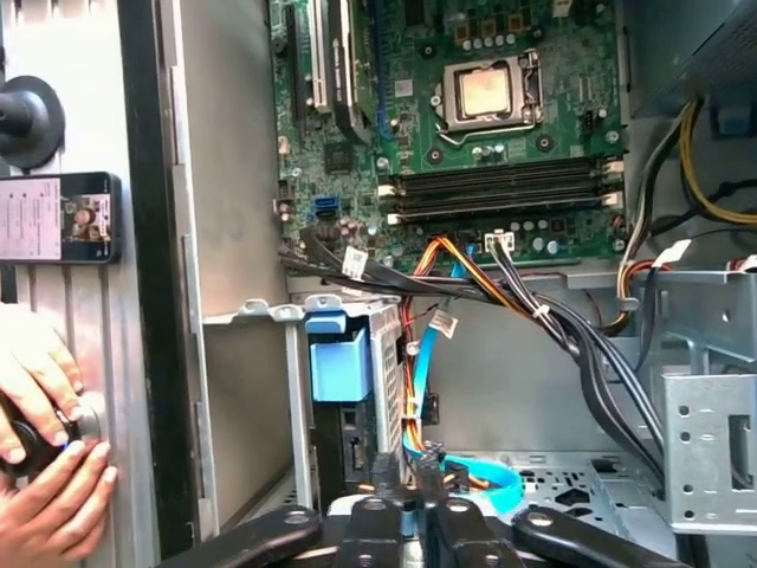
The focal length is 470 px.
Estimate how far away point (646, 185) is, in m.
0.304
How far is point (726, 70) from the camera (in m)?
0.246
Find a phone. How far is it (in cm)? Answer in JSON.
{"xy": [59, 219], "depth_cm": 41.2}
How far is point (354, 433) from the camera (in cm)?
21.3
